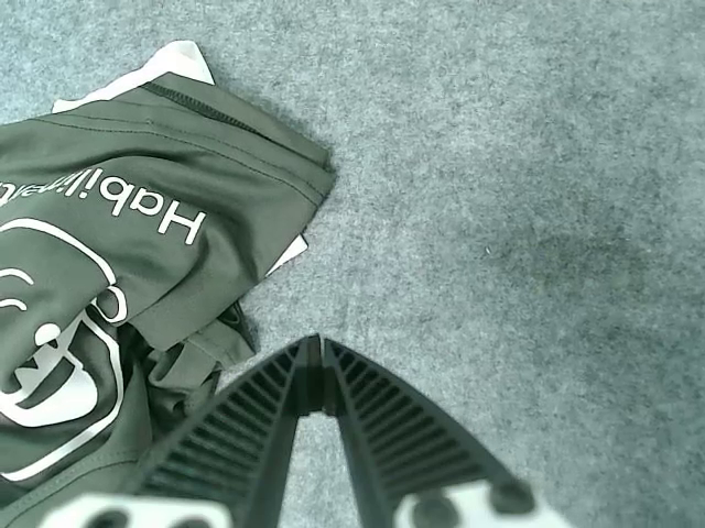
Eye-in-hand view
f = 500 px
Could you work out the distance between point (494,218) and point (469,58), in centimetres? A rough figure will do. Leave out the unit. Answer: 9
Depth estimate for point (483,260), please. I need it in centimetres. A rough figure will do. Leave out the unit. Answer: 26
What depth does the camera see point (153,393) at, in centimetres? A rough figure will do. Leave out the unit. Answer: 25
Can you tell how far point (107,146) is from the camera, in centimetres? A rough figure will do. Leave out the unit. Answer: 25
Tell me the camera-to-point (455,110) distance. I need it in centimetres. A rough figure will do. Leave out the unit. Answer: 27
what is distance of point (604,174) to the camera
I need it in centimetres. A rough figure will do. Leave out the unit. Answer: 26
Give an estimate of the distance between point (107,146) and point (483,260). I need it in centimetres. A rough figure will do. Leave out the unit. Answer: 20
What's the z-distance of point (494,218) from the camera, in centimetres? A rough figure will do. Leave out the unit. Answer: 26
